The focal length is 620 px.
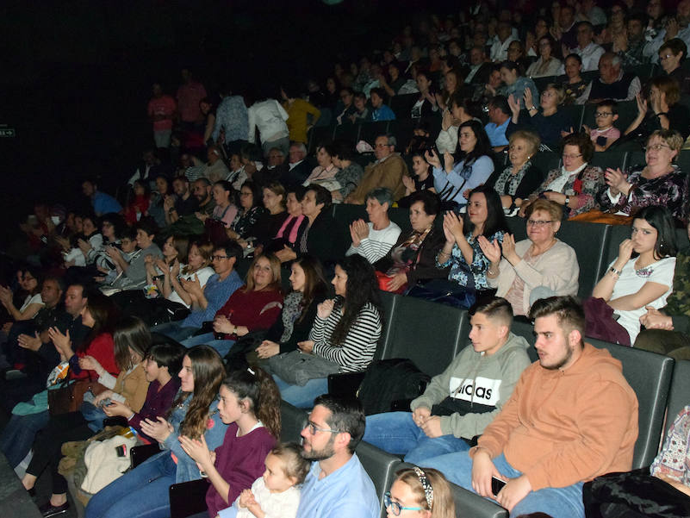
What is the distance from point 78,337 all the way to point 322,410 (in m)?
2.82

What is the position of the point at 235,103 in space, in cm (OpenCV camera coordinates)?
(-129, -183, 732)

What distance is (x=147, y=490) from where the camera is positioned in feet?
9.03

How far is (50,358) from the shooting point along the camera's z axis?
4.51 metres

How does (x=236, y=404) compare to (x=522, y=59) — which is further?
(x=522, y=59)

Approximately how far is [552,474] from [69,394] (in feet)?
9.58

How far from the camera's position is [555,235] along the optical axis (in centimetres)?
338

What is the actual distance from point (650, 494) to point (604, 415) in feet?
0.99

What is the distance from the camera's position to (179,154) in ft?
28.0

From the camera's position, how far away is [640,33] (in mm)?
5799

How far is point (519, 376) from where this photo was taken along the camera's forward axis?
2388mm

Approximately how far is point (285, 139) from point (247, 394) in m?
5.09

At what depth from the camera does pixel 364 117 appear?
282 inches

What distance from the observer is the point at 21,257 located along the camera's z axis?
8.00 m

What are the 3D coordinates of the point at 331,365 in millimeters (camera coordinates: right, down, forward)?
(-71, 551, 3207)

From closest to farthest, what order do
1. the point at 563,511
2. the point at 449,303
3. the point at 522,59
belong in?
1. the point at 563,511
2. the point at 449,303
3. the point at 522,59

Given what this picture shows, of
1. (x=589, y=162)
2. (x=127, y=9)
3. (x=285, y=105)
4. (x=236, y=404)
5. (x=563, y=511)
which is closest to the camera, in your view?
(x=563, y=511)

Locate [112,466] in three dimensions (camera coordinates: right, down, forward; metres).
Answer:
(-1.16, 1.04, 3.10)

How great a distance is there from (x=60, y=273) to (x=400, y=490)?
5900 mm

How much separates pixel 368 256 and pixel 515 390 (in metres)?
1.95

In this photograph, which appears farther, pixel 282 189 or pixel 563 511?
pixel 282 189

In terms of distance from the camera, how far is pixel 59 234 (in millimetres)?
8135

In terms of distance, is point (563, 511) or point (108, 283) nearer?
point (563, 511)
